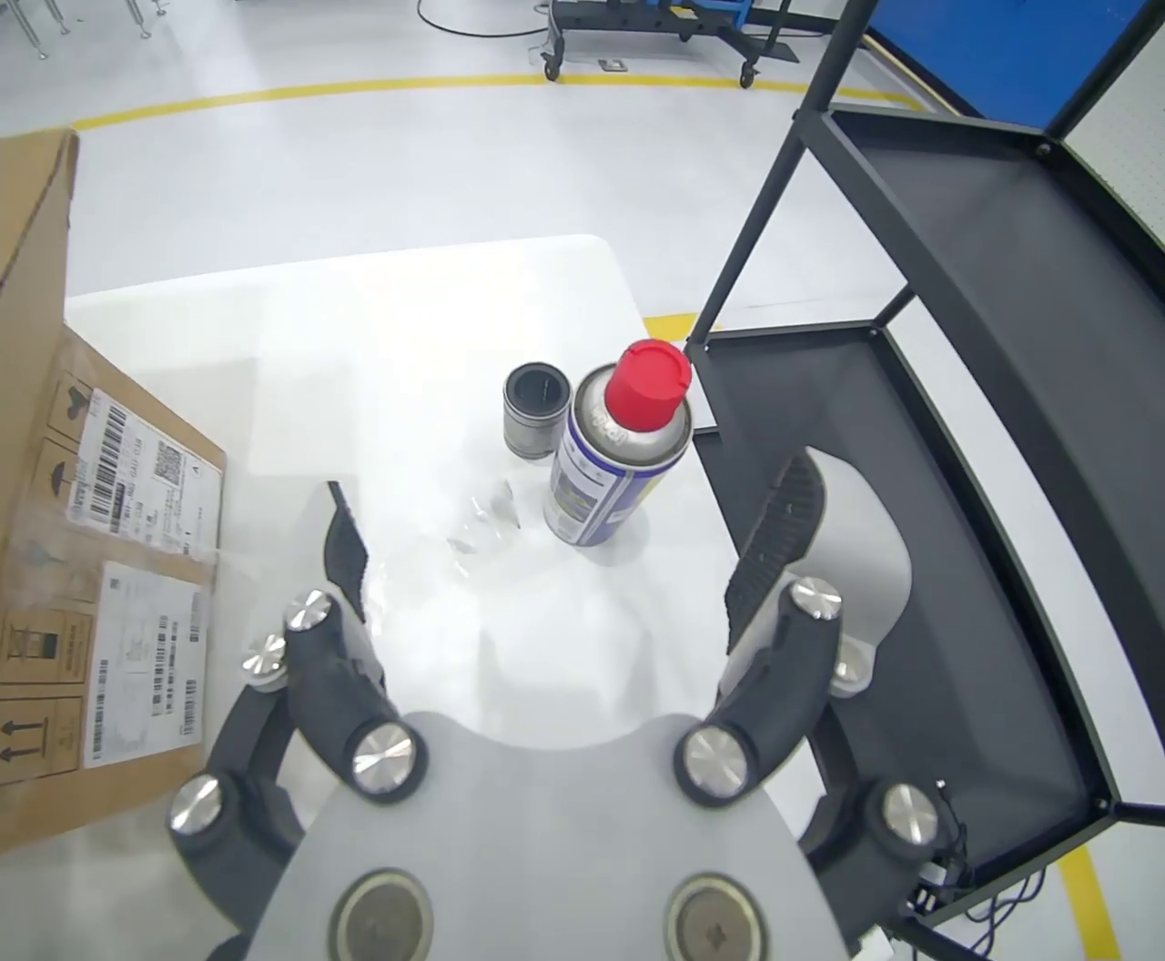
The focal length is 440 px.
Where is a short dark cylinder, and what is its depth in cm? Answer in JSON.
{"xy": [536, 410], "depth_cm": 31.5}
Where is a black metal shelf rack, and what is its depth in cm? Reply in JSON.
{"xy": [1010, 352], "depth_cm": 26.7}
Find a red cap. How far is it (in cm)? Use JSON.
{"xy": [648, 386], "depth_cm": 18.2}
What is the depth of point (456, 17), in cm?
215.2
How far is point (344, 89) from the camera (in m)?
1.77
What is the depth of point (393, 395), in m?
0.38
